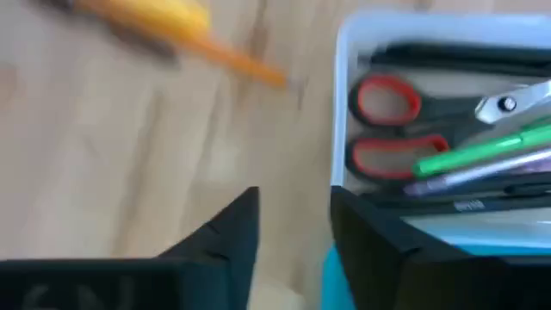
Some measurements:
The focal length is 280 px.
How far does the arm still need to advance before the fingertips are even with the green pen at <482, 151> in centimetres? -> 7.4cm
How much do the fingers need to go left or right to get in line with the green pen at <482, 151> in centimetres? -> 12.4cm right
